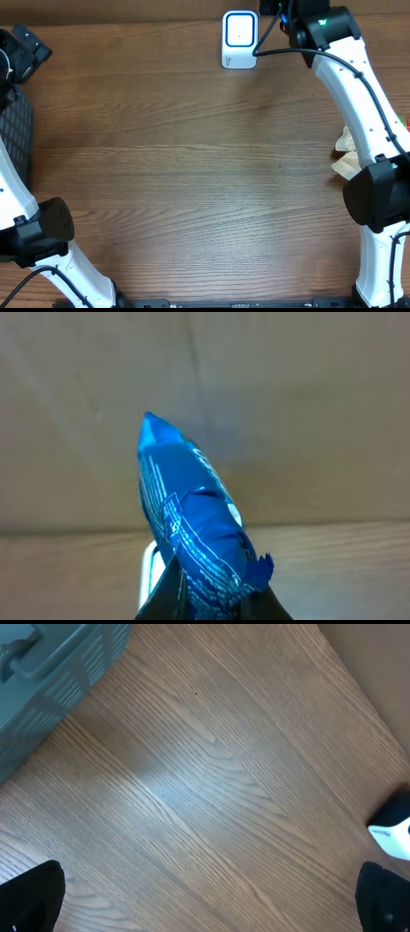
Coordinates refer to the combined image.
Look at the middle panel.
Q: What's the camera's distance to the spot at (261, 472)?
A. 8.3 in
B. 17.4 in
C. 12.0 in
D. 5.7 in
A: C
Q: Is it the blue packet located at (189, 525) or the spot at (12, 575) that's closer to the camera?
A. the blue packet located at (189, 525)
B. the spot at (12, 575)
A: A
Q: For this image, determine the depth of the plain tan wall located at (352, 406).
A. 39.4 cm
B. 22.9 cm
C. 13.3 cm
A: B
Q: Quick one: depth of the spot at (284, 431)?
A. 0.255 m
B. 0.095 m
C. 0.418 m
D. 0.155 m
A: A
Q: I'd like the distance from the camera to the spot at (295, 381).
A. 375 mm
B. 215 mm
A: B
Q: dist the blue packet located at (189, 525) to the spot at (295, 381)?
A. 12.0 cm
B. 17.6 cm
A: B
